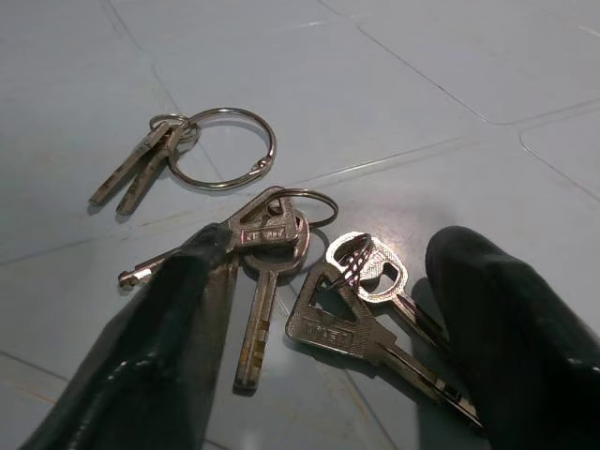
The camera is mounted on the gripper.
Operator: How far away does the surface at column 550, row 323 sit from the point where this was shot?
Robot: 6.1 centimeters
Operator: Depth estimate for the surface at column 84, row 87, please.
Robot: 16.8 centimeters
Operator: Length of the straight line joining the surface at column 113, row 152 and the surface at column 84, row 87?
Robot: 5.0 centimeters
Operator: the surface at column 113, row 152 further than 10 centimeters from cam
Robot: yes
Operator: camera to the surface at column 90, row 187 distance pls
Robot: 13.1 centimeters
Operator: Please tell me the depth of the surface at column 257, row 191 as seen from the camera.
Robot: 13.0 centimeters
